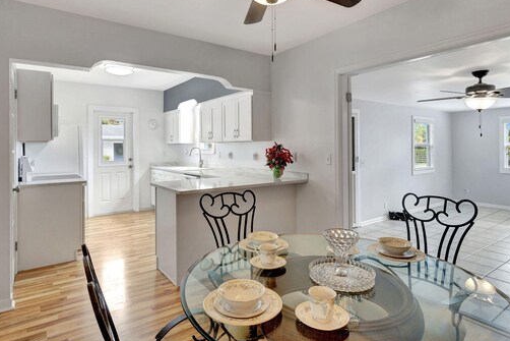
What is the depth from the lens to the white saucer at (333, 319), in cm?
101.4
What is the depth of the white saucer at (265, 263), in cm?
150.4
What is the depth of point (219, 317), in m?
1.040
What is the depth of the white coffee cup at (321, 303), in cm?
101.8
